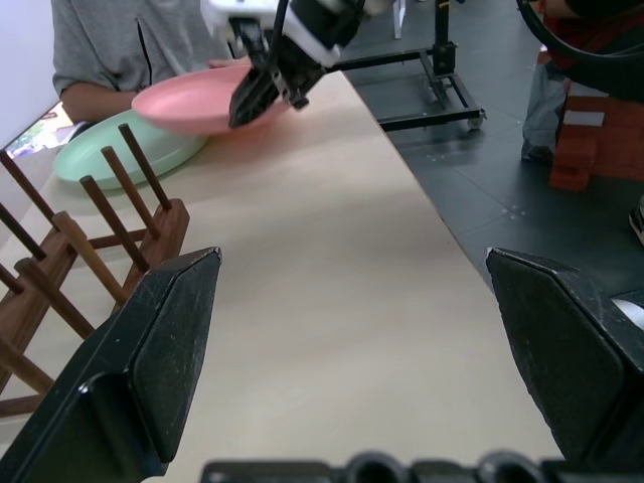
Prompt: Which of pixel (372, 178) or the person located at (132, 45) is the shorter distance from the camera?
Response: pixel (372, 178)

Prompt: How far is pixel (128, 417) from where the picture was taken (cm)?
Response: 6.2

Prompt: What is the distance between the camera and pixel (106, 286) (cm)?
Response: 26.1

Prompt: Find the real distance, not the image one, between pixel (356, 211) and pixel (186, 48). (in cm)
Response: 77.6

